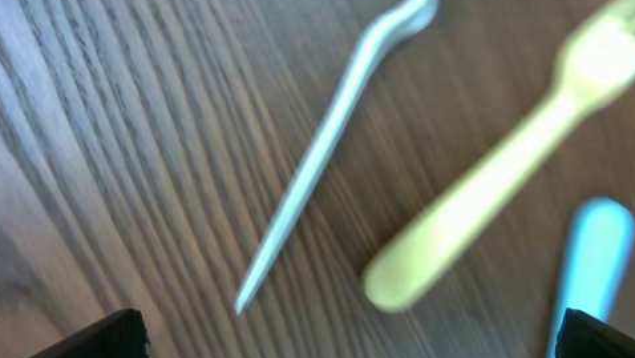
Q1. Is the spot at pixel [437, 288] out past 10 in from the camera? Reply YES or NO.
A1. NO.

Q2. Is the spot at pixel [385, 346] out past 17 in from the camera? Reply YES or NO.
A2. NO.

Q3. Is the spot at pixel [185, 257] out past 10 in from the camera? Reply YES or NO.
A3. NO.

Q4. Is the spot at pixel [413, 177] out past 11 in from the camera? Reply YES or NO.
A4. NO.

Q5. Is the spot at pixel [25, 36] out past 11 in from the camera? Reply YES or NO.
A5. NO.

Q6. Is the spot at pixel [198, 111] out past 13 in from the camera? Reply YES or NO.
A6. NO.

